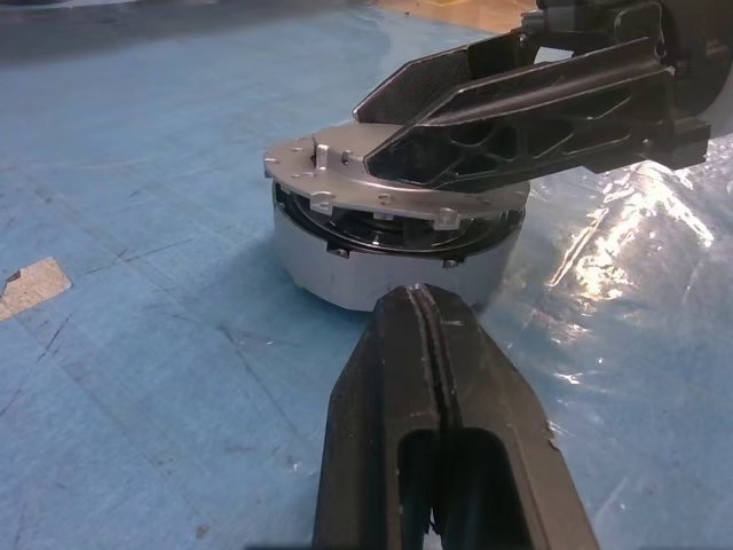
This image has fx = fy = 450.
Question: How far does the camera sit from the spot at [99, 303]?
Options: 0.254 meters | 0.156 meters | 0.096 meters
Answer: 0.156 meters

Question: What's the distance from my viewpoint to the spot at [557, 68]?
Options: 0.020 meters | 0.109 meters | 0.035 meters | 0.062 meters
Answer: 0.109 meters

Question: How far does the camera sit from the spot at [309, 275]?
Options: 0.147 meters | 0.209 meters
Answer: 0.147 meters

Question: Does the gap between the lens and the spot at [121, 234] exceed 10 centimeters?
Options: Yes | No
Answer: Yes

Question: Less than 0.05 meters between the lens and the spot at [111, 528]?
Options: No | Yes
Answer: No

